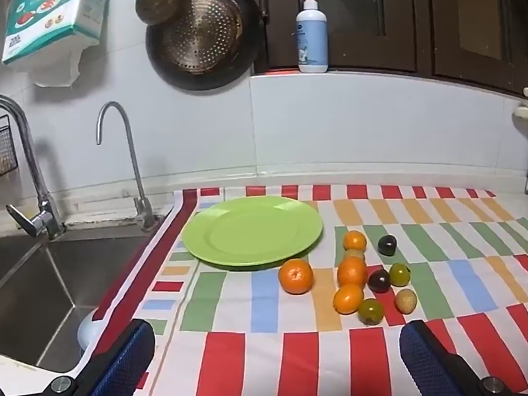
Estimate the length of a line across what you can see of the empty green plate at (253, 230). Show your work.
Real size ≈ 21.8 cm
Opposite edges: (181, 235), (322, 228)
Apparent size = √((322 − 181)² + (235 − 228)²) = 141 px
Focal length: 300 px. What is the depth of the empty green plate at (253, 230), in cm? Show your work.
Distance = focal length × real size ÷ apparent size = 300 × 21.8 ÷ 141 = 46.4 cm
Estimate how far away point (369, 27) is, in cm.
50.6
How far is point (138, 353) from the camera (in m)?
0.088
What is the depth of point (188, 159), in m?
0.588
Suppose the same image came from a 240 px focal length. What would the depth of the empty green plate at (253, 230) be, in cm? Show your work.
Distance = focal length × real size ÷ apparent size = 240 × 21.8 ÷ 141 = 37.1 cm
